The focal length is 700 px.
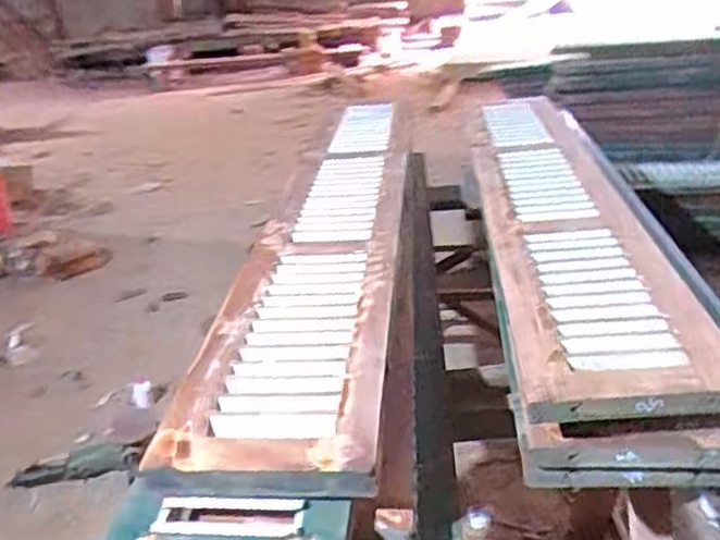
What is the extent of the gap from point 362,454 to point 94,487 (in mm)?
1435

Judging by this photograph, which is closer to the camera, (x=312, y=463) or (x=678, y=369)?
(x=312, y=463)

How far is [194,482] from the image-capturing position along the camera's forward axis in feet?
2.720

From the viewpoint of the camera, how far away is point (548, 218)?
147.9 cm

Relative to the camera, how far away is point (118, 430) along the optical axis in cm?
206.1

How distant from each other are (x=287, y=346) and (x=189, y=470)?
0.269 m

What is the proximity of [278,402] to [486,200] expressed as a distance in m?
0.801

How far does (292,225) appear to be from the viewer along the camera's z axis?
4.861 ft

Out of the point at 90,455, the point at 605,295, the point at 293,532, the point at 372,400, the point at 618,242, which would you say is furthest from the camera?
the point at 90,455

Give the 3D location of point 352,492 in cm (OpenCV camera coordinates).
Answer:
(-0.8, 25.6, 80.8)

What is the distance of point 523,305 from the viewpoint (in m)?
1.216

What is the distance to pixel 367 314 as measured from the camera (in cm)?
112.8

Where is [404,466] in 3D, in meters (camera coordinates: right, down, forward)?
(0.060, 0.266, 0.950)

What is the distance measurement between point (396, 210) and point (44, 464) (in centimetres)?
130.8

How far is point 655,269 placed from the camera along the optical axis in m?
1.188

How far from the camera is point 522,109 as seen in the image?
2.712 metres

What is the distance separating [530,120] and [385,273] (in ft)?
5.504

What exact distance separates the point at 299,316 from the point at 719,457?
0.637 m

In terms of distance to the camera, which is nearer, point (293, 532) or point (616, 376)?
point (293, 532)

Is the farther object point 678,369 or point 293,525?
point 678,369

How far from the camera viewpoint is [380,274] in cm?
124.0

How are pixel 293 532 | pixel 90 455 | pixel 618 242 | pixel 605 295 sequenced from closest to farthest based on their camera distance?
pixel 293 532
pixel 605 295
pixel 618 242
pixel 90 455

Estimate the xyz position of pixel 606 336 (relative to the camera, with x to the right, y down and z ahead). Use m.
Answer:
(0.359, 0.097, 1.022)
